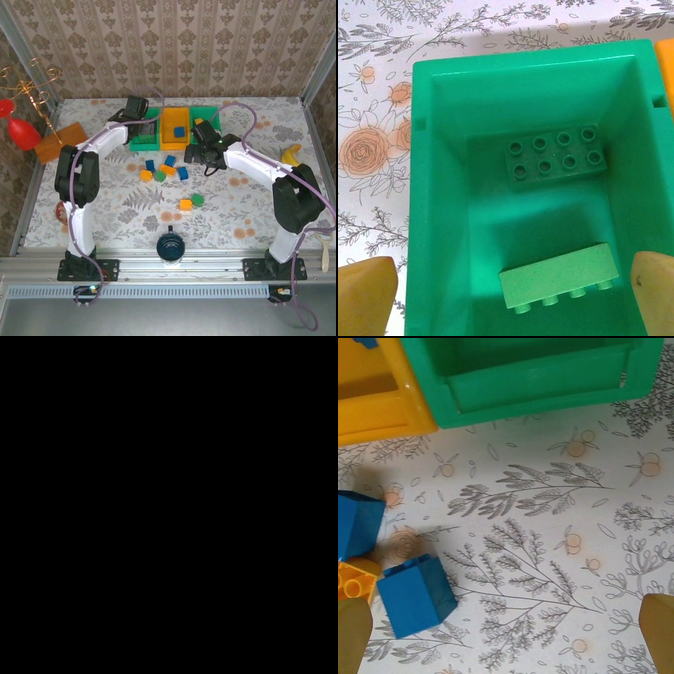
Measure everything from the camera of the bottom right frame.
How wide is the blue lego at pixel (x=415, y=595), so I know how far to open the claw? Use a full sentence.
Edge to edge, the blue lego at pixel (x=415, y=595) spans 0.043 m.
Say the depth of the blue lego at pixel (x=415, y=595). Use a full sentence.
The distance from the camera to the blue lego at pixel (x=415, y=595) comes out to 0.165 m.
